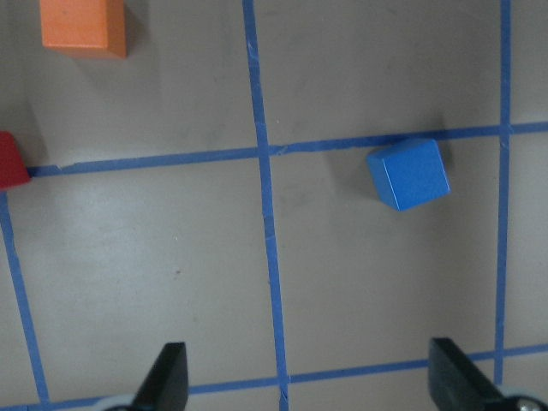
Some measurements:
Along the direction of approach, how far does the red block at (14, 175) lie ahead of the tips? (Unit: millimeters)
193 millimeters
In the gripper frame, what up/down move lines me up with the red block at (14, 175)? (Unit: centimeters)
6.3 centimeters up
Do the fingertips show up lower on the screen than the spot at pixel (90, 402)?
no
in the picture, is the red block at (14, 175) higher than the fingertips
yes
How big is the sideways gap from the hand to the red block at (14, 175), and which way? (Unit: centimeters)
24.1 centimeters left
